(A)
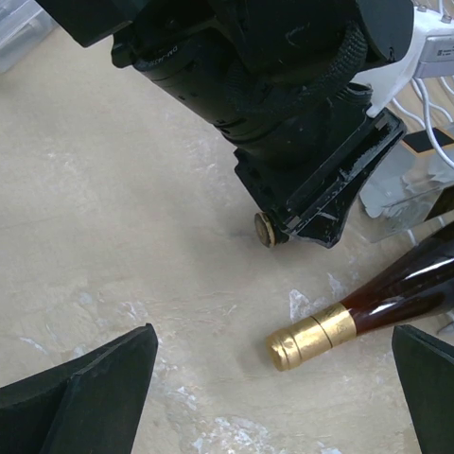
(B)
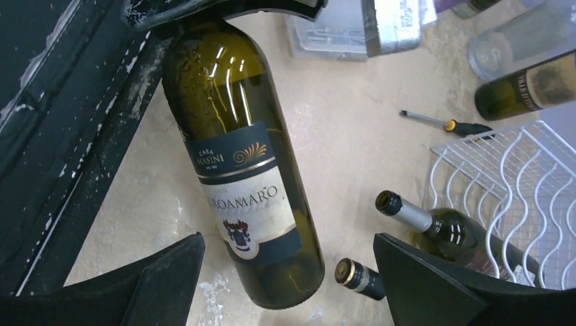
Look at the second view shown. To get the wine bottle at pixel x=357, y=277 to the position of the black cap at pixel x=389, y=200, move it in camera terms 4.4 centimeters to the right, 7.6 centimeters up and 3.6 centimeters forward.
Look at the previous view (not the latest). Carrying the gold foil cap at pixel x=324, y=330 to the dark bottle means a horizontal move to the right in the frame.
